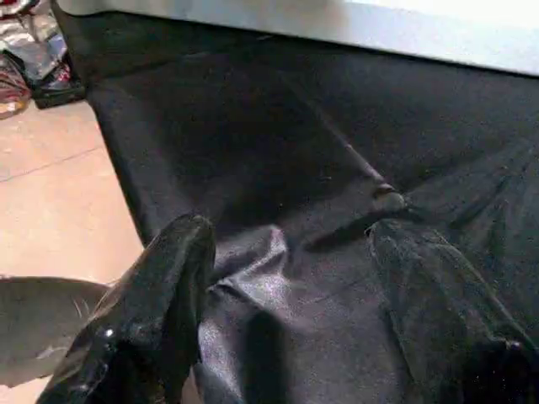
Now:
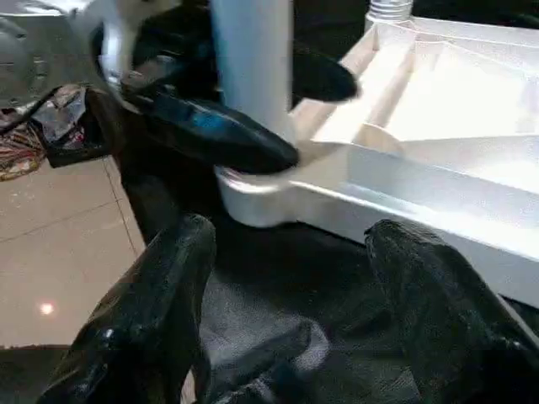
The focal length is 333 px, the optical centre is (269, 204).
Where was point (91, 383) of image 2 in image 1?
on the gripper
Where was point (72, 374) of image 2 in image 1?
on the gripper
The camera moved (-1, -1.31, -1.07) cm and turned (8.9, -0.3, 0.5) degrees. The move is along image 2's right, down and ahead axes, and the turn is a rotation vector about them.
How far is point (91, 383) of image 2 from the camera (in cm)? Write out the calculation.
In image 1: it moves with the camera, so can't triangulate
Depth by eye ≈ 5.1 cm
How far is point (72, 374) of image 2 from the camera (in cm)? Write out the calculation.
In image 1: it moves with the camera, so can't triangulate
Depth by eye ≈ 5.3 cm
